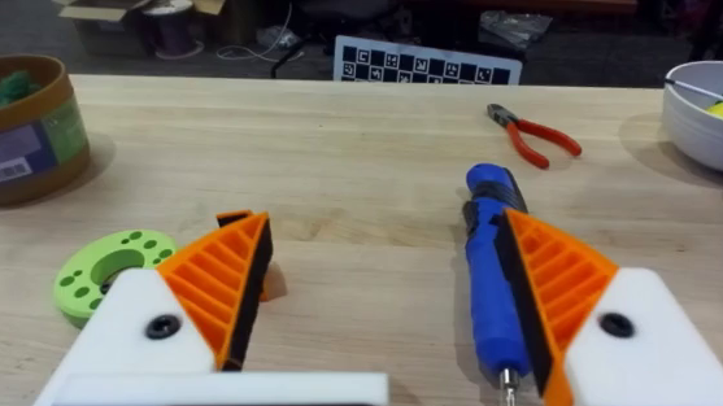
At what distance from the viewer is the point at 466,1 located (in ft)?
4.350

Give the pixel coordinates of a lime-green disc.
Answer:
[112, 270]

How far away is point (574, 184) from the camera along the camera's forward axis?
461 mm

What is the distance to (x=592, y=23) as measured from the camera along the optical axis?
3405 mm

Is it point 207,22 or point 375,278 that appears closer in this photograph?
point 375,278

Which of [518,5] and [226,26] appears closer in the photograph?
[518,5]

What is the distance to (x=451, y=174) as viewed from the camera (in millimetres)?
480

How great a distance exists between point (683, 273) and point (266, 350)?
0.326m

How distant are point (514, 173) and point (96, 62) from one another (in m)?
3.379

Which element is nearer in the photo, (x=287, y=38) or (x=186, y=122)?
(x=186, y=122)

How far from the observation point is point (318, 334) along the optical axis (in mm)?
338

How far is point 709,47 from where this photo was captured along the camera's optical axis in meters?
2.371

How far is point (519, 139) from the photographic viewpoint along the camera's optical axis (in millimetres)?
508

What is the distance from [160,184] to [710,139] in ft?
1.752

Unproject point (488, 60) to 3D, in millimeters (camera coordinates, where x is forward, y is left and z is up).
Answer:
(1445, -393, 441)

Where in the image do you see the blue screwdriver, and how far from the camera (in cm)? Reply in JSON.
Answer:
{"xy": [490, 280], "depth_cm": 31.6}

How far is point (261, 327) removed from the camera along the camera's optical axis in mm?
344

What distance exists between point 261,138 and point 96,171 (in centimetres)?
17.1

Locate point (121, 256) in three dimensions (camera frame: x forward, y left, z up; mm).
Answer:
(383, 189, -42)
